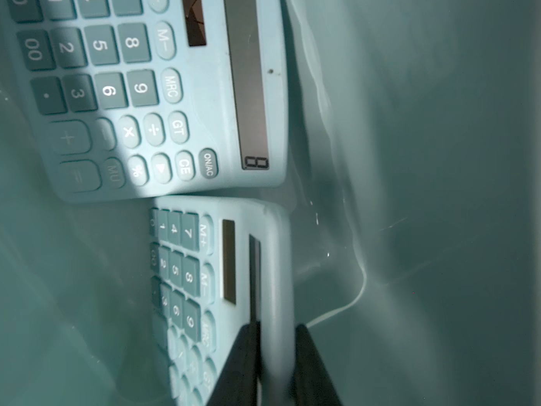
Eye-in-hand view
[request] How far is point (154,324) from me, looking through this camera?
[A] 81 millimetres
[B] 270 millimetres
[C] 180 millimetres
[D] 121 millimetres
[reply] C
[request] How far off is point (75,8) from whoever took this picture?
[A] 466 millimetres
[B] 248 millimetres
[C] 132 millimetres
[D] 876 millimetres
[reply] C
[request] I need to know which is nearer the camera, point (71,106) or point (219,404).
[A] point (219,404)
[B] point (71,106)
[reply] A
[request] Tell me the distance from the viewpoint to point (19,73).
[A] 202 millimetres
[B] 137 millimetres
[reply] B
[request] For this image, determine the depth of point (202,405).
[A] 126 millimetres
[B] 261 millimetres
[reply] A
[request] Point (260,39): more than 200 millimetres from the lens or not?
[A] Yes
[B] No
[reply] B
